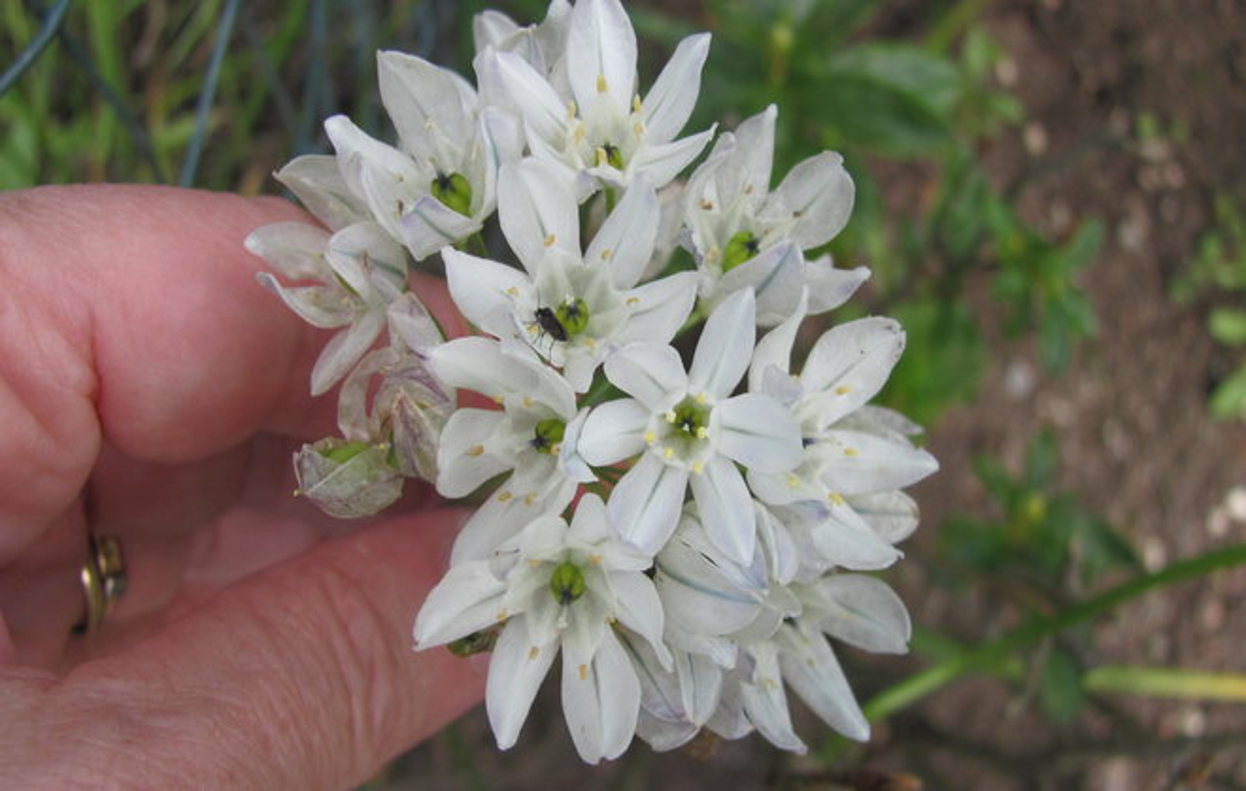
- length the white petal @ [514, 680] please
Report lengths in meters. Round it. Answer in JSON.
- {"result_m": 0.01}
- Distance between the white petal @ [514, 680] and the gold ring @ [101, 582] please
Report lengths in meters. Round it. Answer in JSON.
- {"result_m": 0.06}
